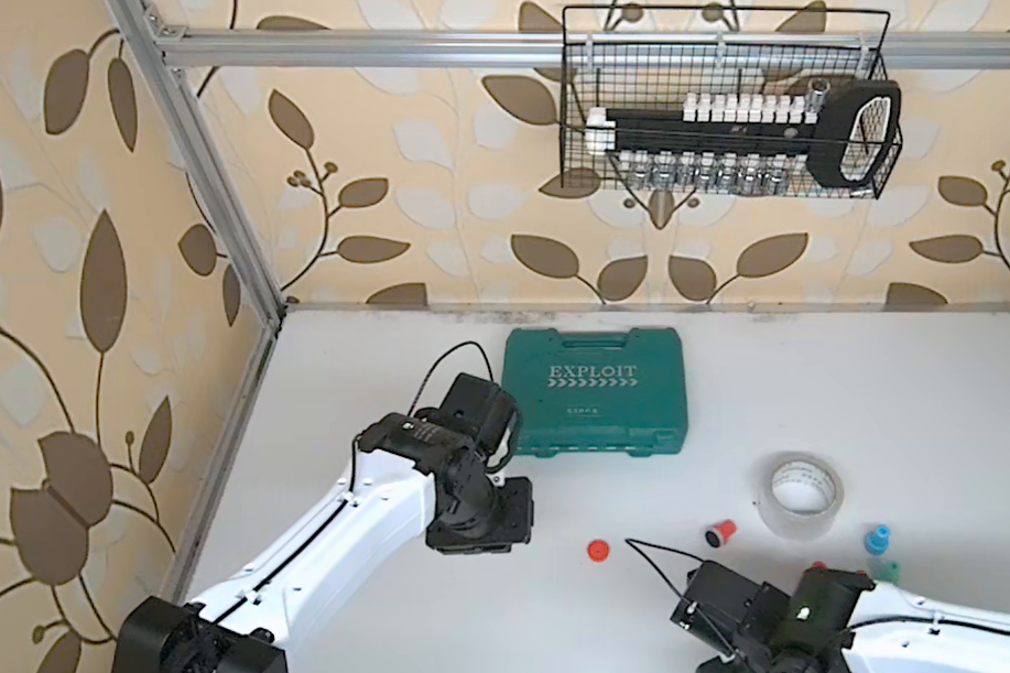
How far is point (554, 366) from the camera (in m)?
1.090
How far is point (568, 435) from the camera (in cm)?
103.0
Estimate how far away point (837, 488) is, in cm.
98.1
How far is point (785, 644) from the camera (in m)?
0.585
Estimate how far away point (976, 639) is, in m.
0.515
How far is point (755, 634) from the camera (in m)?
0.631
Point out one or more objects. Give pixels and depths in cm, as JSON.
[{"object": "clear tape roll", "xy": [802, 496], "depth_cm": 101.6}]
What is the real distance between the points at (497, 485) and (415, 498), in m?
0.206
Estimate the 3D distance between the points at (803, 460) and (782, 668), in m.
0.449
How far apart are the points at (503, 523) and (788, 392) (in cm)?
55.9
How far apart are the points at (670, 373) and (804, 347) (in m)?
0.212
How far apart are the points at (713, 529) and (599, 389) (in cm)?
23.8
